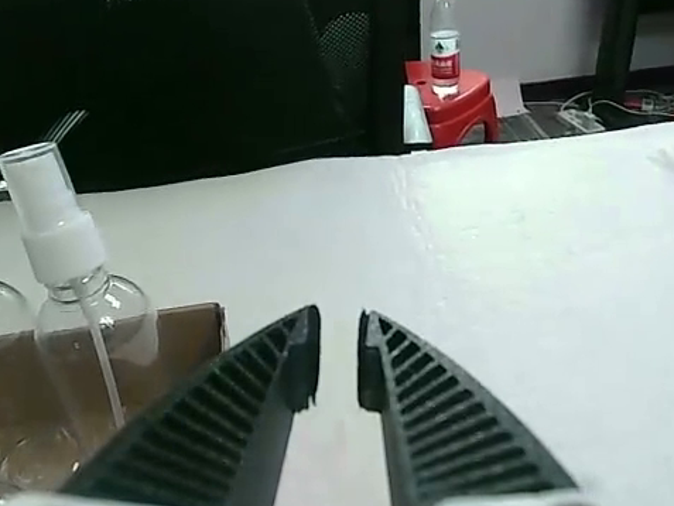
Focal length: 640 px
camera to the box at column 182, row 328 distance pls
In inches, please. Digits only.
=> 11.5
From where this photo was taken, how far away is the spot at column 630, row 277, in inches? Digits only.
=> 14.9
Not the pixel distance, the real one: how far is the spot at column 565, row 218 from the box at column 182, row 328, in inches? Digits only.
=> 10.8
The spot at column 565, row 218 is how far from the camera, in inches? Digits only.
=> 17.1
